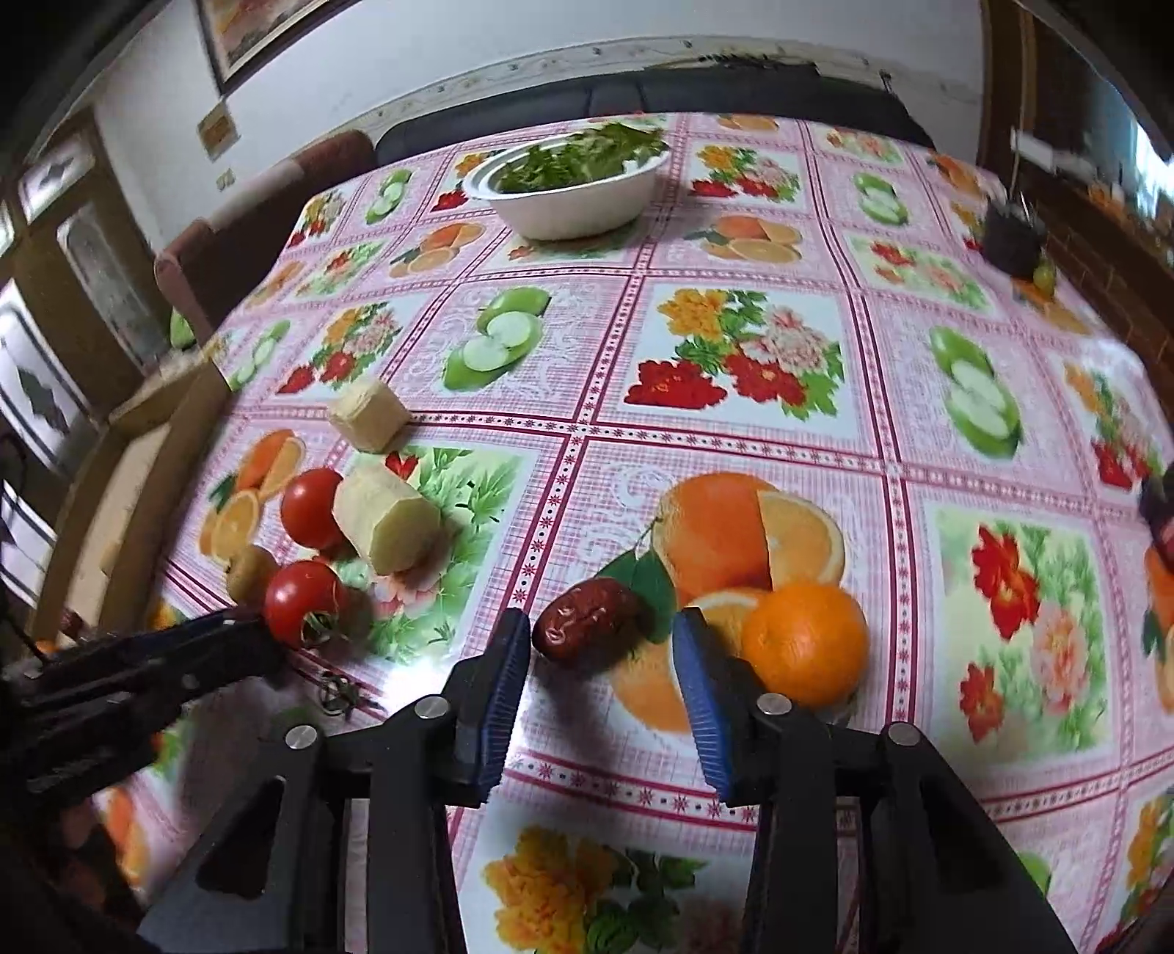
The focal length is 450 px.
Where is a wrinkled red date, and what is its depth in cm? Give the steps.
Position in the image: (593, 617)
Opposite edges: (541, 652), (631, 591)
Size in the image = √((631 - 541)² + (652 - 591)²) = 109 px
True size ≈ 3.0 cm
Distance = focal length · true size / size in the image = 450 · 3.0 / 109 = 12.4 cm
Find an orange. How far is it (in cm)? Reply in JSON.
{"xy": [805, 641], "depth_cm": 9.2}
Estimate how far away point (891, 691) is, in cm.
10.4
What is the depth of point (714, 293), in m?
0.216
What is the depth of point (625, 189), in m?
0.231
